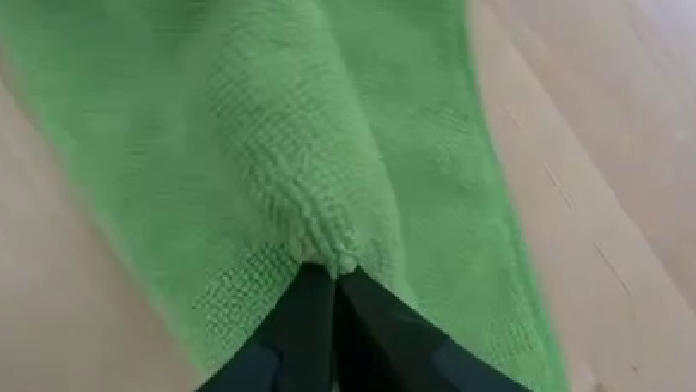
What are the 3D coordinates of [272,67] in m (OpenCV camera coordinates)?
(-0.015, -0.026, 0.113)

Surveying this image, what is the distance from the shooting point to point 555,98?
0.203 metres

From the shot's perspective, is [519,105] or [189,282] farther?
[519,105]

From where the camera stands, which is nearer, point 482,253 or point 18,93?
point 18,93

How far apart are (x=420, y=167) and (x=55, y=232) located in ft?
0.350

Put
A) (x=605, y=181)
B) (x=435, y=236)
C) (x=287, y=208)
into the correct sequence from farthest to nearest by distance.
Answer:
(x=605, y=181) → (x=435, y=236) → (x=287, y=208)

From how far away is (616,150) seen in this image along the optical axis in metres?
0.210

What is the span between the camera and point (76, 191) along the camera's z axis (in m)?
0.147

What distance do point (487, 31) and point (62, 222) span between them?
0.486ft

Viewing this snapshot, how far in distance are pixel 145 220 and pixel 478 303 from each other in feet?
0.341

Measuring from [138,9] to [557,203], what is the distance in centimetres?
14.8

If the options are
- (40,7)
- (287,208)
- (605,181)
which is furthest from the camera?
(605,181)

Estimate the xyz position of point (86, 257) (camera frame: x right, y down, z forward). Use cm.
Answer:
(-7.2, 1.7, 14.7)

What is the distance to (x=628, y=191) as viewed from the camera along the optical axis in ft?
0.692

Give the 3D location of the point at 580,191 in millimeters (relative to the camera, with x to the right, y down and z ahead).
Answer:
(80, -1, 204)

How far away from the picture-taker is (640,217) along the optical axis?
212mm

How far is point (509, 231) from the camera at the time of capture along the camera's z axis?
0.611 ft

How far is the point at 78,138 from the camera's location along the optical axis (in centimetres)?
14.2

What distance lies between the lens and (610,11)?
21.4 centimetres

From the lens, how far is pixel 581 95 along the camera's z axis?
0.679 feet

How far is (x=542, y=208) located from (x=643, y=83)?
2.57 inches

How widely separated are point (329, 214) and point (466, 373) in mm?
46
